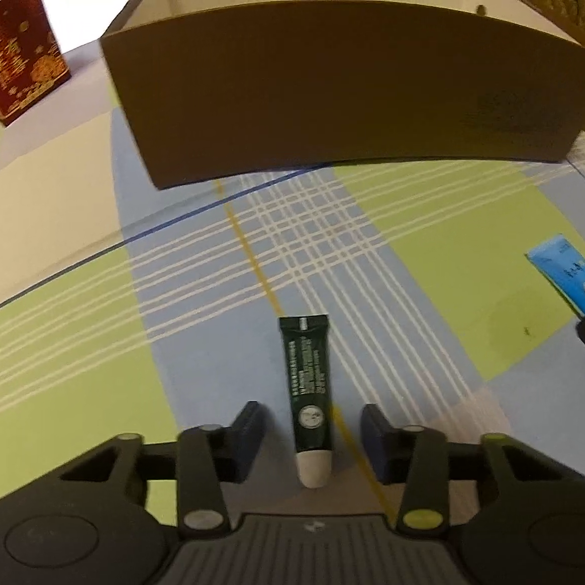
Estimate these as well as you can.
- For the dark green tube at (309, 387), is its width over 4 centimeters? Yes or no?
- No.
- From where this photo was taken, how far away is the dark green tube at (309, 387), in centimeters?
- ~14.9 centimeters.
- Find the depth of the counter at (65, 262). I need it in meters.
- ~0.188 meters.
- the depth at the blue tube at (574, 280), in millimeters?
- ~196 millimeters.
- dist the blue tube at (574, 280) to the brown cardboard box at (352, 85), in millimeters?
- ~175 millimeters.
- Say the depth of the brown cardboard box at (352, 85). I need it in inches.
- ~6.5 inches.
